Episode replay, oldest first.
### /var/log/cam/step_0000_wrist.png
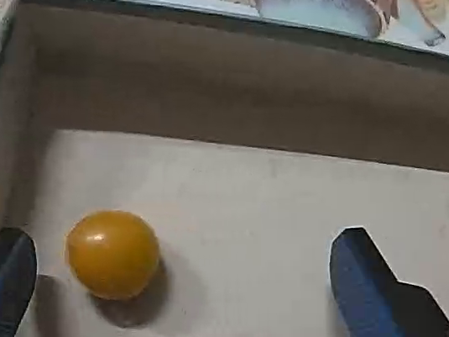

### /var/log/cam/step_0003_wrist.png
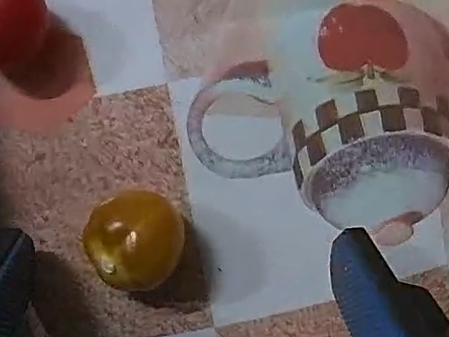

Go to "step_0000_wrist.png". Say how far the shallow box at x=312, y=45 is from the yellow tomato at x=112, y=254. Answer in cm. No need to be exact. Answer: Straight line: 7 centimeters.
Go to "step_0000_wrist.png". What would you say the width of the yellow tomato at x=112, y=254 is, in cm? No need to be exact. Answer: It measures about 2 centimeters.
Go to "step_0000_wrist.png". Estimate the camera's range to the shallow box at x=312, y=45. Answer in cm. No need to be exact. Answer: 12 centimeters from the camera.
